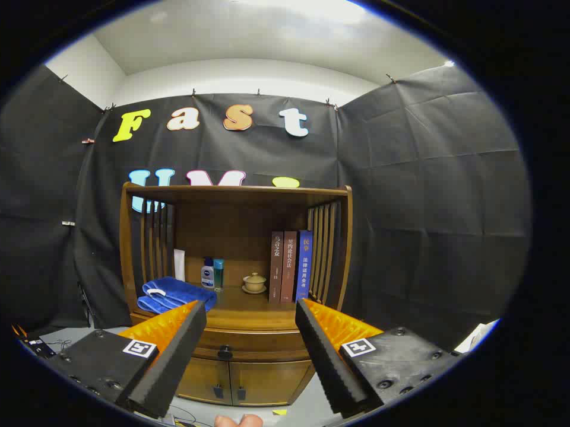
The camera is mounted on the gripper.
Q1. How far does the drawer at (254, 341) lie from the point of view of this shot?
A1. Roughly 37.1 cm.

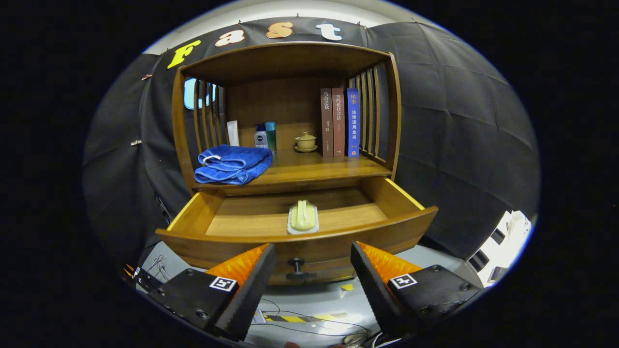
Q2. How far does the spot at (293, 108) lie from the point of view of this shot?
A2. Roughly 58.3 cm.

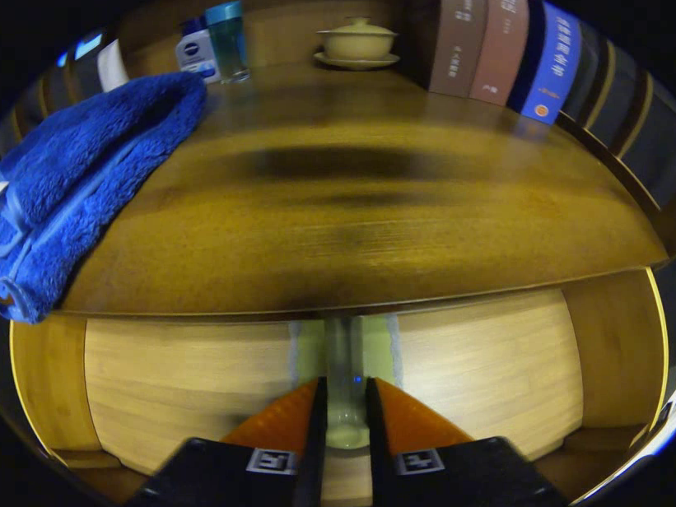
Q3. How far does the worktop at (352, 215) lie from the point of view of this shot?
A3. Roughly 10.2 cm.

